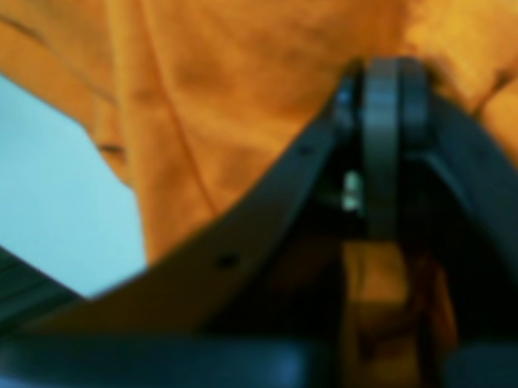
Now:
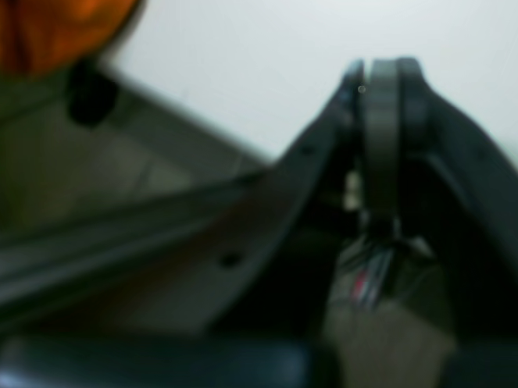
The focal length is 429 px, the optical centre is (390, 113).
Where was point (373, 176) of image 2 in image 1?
on the gripper
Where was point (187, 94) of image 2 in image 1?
out of view
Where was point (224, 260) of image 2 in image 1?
on the gripper
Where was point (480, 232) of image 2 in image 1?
on the gripper
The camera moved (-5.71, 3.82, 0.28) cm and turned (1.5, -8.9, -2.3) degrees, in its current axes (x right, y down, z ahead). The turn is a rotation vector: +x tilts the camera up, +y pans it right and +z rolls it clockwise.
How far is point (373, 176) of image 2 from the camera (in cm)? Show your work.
Same point in image 1: it moves with the camera, so can't triangulate
Depth by eye ≈ 9.3 cm
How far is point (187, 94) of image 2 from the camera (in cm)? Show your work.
Same point in image 1: out of view, so can't triangulate
Depth by eye ≈ 18.8 cm
